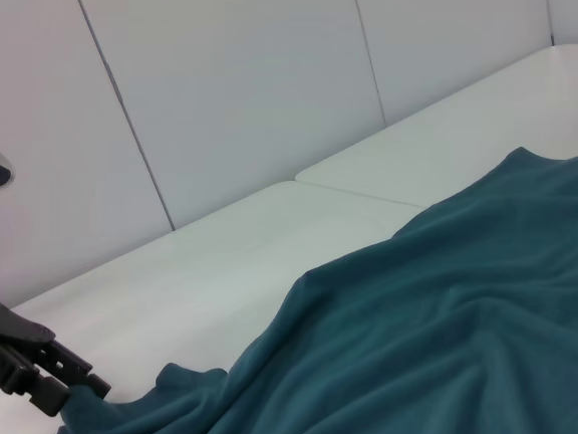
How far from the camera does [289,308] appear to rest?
475mm

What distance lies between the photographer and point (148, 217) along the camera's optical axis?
817 millimetres

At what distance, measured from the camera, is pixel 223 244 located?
0.718 metres

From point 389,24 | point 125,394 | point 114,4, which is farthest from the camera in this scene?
point 389,24

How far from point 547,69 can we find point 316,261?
62.4cm

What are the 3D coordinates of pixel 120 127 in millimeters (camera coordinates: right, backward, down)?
(-213, -778, -114)

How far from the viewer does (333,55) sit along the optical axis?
2.992 ft

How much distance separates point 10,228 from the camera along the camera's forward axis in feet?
2.420

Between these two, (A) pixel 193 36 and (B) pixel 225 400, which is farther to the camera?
(A) pixel 193 36

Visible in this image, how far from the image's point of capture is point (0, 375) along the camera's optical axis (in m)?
0.391

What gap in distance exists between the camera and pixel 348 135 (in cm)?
95.7

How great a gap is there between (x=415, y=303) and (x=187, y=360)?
18.9 cm

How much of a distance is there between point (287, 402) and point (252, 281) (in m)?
0.218

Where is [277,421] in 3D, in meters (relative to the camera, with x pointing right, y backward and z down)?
(-0.007, -0.372, 0.125)

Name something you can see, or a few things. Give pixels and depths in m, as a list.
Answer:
- shirt (450, 332): 0.403 m

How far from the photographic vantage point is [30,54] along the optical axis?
713 millimetres

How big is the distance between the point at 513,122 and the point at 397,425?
0.563 m

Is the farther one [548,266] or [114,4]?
[114,4]
